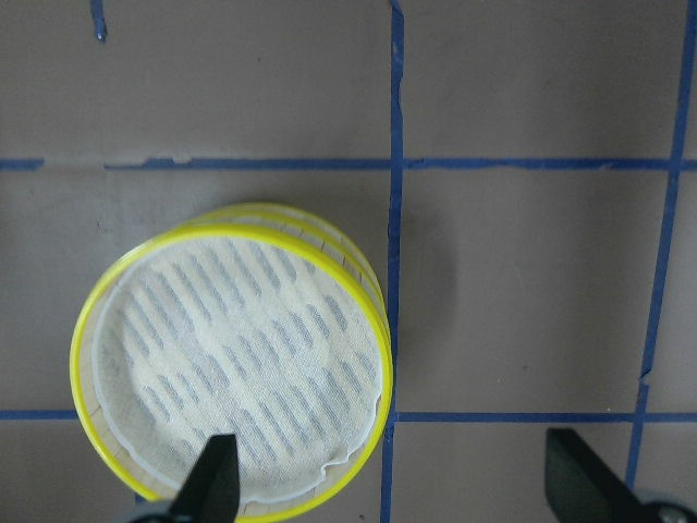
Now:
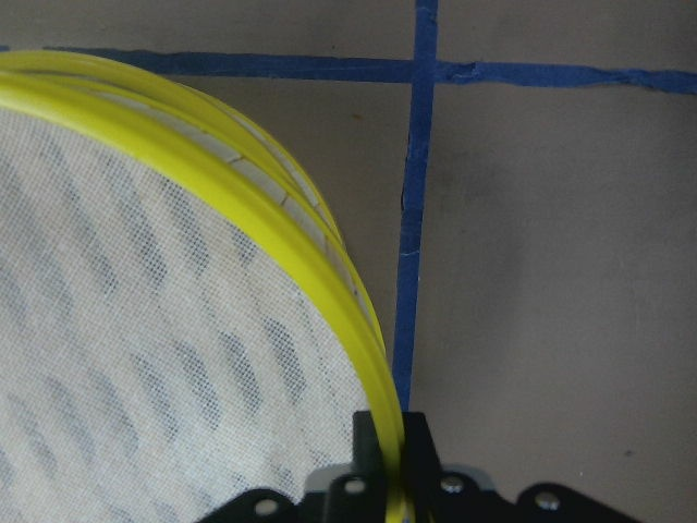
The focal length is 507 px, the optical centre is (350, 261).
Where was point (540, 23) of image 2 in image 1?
[457, 137]
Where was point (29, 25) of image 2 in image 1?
[185, 147]
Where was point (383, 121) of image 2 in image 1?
[376, 190]
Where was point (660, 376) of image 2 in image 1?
[538, 323]
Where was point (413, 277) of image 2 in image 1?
[396, 273]
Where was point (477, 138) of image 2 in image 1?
[427, 197]
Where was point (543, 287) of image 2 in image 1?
[468, 275]
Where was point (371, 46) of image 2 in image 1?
[368, 152]
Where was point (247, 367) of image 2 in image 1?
[319, 317]
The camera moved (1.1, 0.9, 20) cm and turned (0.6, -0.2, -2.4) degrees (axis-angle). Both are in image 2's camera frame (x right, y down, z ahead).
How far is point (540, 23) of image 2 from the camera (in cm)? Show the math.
In image 1: (457, 137)
Lens distortion: small
Corrected for the turn = (457, 137) rotated by (-0.6, 0.2, 2.4) degrees = (464, 147)
Disparity in y = 147 − 23 = 124 px
Pixels from centre = 147 − 261 = -114 px
Depth = (focal length × move down − pixels from centre × move ahead) ÷ disparity = (507 × 0.9 − (-114) × 20) ÷ 124 = (456.3 − (-2280)) ÷ 124 = 2736.3 ÷ 124 = 22.1 cm
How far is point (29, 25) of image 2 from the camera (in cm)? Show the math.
In image 1: (185, 147)
Lens distortion: small
Corrected for the turn = (185, 147) rotated by (-0.6, 0.2, 2.4) degrees = (192, 146)
Disparity in x = 192 − 29 = 163 px
Pixels from centre = 192 − 350 = -158 px
Depth = (focal length × move right − pixels from centre × move ahead) ÷ disparity = (507 × 1.1 − (-158) × 20) ÷ 163 = (557.7 − (-3160)) ÷ 163 = 3717.7 ÷ 163 = 22.8 cm
